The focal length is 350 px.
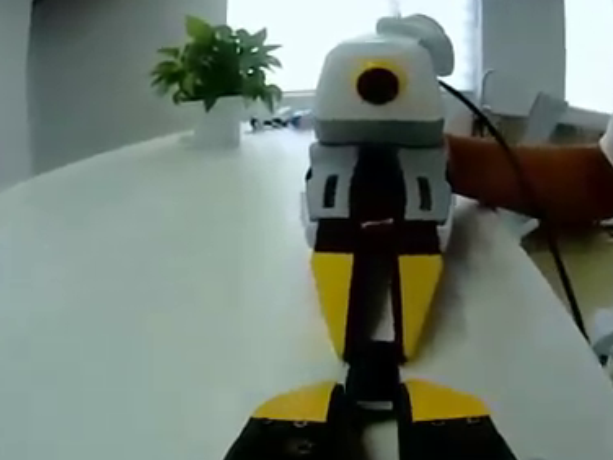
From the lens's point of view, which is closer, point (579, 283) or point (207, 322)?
point (207, 322)

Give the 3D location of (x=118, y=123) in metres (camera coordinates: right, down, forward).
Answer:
(-1.564, -0.840, 2.428)

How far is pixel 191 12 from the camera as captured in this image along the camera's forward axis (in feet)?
6.717

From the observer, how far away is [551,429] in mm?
90

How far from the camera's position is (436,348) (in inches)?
5.85

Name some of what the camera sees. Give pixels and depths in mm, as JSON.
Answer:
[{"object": "potted green plant", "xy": [216, 75], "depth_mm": 784}, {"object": "white table", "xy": [83, 336], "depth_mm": 166}]

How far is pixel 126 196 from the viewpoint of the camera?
452 millimetres

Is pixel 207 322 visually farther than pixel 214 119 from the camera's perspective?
No

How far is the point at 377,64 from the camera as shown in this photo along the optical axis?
17.4 cm

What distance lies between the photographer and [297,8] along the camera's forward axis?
2038 mm

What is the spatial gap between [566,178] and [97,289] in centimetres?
41.4

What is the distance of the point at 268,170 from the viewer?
535 millimetres

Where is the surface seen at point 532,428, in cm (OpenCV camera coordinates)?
(8.2, 7.7, 9.4)

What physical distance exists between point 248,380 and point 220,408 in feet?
0.063

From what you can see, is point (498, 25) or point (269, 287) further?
point (498, 25)

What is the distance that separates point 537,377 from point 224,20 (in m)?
2.553

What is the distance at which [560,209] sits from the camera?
273mm

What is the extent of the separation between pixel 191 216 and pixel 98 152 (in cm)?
285.5
